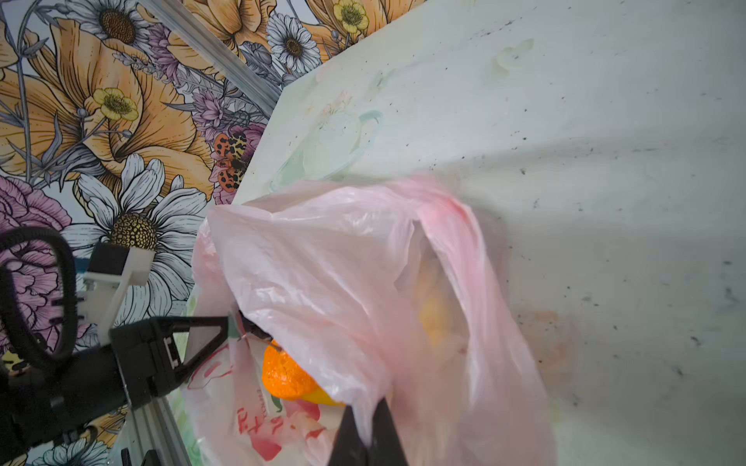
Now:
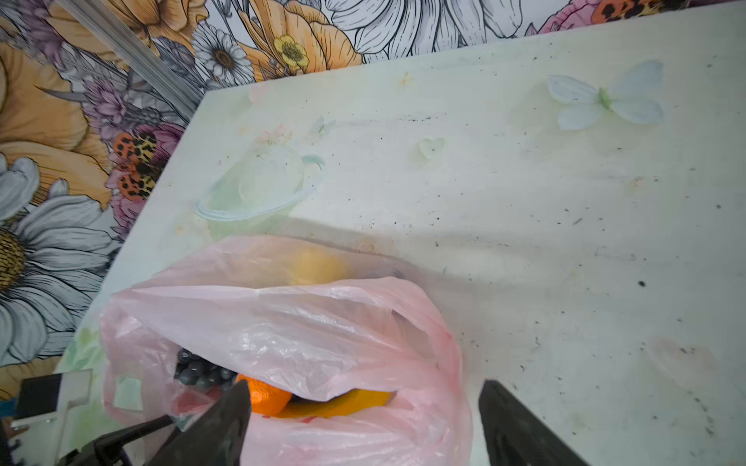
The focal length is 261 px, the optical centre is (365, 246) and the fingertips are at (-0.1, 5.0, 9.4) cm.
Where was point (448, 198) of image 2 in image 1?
[540, 109]
